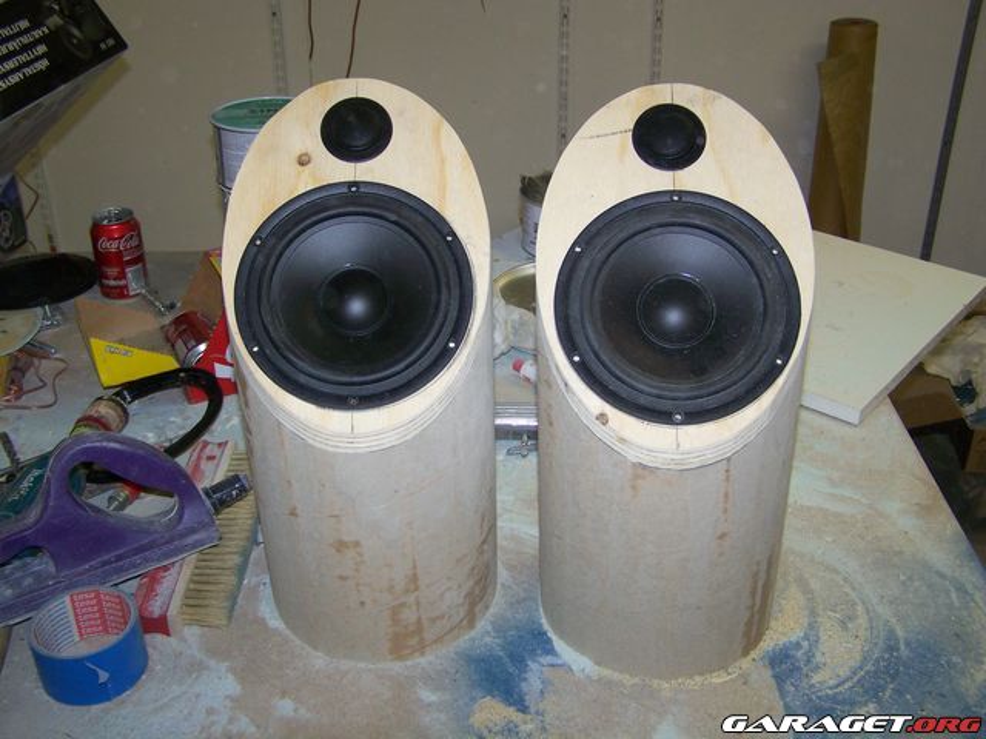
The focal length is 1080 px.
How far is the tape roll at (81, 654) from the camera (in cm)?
88.0
